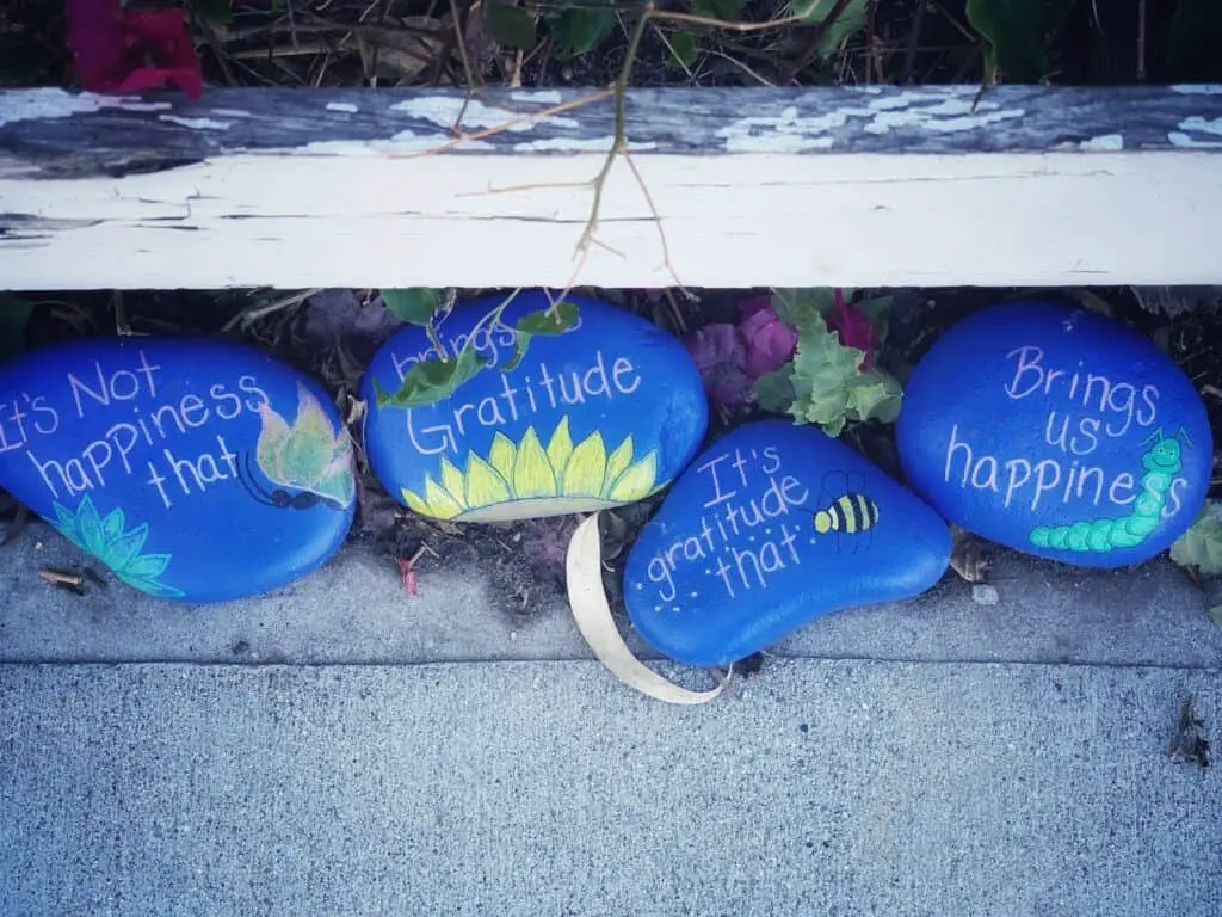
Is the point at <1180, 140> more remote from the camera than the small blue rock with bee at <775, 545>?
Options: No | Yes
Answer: No
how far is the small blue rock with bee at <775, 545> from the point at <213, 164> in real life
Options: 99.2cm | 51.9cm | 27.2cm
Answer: 27.2cm
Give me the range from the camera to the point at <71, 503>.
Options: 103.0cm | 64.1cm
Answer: 64.1cm
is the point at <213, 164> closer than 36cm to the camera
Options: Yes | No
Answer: No
